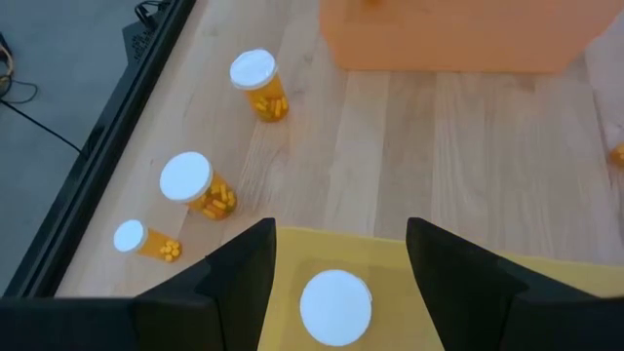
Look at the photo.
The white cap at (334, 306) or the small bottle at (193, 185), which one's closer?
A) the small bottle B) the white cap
B
